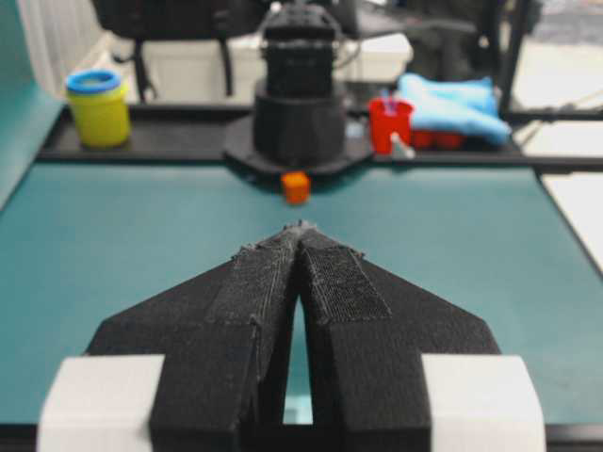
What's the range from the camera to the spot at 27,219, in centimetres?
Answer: 63.0 centimetres
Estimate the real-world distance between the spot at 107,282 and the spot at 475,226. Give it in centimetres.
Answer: 37.0 centimetres
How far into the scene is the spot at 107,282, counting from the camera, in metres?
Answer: 0.534 metres
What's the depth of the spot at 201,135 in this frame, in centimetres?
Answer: 80.5 centimetres
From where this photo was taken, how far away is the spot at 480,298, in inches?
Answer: 20.4 inches
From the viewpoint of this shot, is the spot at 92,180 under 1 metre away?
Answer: yes
